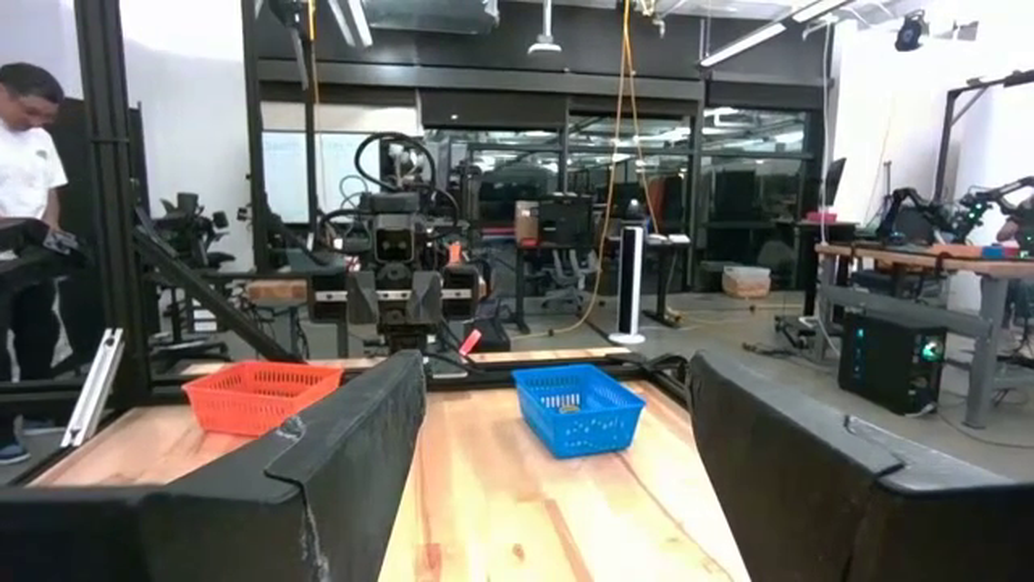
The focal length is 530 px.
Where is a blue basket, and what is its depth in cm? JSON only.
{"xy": [601, 421], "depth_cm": 56.0}
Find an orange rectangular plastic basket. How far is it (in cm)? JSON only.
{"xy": [249, 396], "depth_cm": 58.9}
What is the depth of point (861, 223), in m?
3.716
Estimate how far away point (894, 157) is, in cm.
395.5
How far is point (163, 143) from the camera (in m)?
2.585
